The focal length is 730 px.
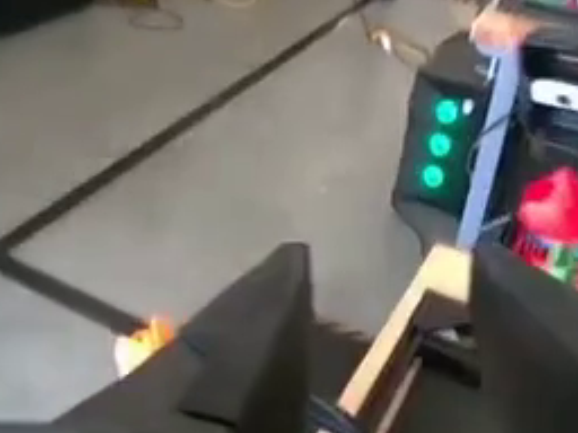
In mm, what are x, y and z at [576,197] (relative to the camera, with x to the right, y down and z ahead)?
(164, -11, 406)

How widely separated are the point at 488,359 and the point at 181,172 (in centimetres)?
249.7

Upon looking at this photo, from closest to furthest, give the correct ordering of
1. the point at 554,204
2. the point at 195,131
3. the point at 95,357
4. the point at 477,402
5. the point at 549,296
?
the point at 549,296, the point at 554,204, the point at 477,402, the point at 95,357, the point at 195,131

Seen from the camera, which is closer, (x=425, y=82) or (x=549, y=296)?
(x=549, y=296)

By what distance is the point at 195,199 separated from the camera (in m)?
2.436

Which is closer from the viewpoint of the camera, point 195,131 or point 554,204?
point 554,204

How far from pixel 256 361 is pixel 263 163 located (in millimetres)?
2593

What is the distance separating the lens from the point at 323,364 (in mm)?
1820

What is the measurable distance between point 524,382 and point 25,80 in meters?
3.194

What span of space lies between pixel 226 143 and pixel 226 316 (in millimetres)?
2680

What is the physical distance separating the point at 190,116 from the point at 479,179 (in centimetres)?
144.0

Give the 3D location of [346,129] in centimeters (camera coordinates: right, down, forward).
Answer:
(23.2, -34.8, 288.5)

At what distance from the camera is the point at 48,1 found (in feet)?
11.389

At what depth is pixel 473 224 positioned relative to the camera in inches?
72.97

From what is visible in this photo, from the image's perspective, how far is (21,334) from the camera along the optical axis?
1.900m

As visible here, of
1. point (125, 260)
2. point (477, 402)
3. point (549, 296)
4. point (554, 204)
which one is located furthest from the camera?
point (125, 260)

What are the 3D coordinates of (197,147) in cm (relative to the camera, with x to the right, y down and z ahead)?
(-33.1, -25.7, 270.3)

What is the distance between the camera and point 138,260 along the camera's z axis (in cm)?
217.0

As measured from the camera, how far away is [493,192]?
1.816m

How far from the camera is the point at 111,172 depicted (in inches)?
99.15

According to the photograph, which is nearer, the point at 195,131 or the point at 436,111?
the point at 436,111

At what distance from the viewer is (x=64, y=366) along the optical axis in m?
1.827

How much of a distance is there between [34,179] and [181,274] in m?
0.687
